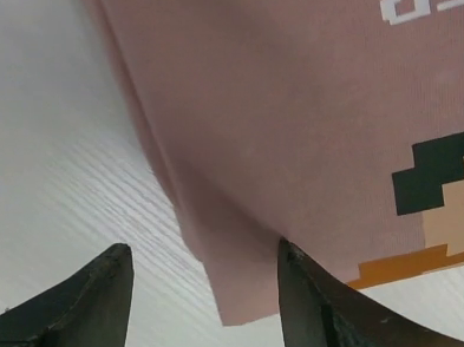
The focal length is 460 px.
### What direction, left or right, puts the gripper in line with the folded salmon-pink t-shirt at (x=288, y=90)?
right

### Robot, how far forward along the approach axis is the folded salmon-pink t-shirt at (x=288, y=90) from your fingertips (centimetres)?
3.6

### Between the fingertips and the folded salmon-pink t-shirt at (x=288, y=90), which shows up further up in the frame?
the folded salmon-pink t-shirt at (x=288, y=90)

